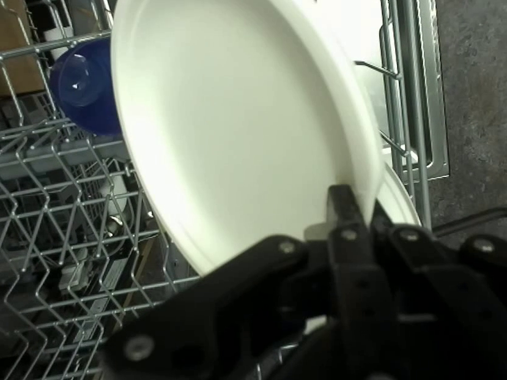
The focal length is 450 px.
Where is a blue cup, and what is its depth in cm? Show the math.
Position in the image: (79, 81)
Opposite edges: (77, 46), (87, 131)
Size in the image = √((87 - 77)² + (131 - 46)²) = 86 px
Physical size ≈ 6.6 cm
Distance = focal length × physical size / size in the image = 450 × 6.6 / 86 = 34.5 cm
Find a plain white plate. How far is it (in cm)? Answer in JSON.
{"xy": [245, 108], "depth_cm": 20.6}
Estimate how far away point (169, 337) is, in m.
0.089
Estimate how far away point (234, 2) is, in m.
0.179
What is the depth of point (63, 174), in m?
0.481
